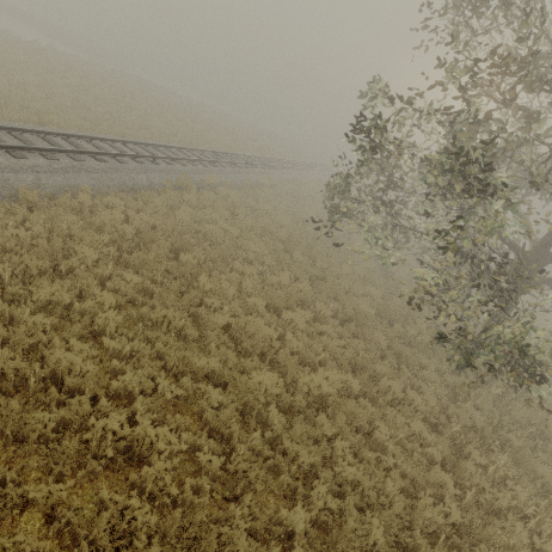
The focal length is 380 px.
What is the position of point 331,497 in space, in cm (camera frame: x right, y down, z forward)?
(87, 359, 654)

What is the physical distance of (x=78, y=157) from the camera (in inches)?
495

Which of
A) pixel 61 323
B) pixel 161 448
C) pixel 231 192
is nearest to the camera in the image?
pixel 161 448

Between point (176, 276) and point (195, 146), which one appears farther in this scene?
point (195, 146)

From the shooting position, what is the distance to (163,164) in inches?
663

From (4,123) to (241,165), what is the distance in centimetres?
1465

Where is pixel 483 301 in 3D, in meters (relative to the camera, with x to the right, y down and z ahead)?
(4.83, 0.57, 9.57)

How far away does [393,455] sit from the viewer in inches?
327

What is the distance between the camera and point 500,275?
30.7 ft

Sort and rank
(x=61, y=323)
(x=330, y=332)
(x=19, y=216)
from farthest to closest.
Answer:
(x=330, y=332) → (x=19, y=216) → (x=61, y=323)

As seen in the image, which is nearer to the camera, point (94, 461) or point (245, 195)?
point (94, 461)

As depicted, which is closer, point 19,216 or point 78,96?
point 19,216

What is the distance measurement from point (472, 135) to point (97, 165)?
11520mm

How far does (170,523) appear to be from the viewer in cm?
479

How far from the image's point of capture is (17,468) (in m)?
4.49

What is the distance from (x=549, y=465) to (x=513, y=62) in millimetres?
9924

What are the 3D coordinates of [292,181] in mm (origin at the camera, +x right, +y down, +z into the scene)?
(1175, -7699, 30640)

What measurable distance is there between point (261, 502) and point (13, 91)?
20687 mm

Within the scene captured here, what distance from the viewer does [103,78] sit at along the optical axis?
31497 mm

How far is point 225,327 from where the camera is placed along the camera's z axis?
9514 mm

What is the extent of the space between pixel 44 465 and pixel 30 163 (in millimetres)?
9206

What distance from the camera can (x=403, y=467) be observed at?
312 inches
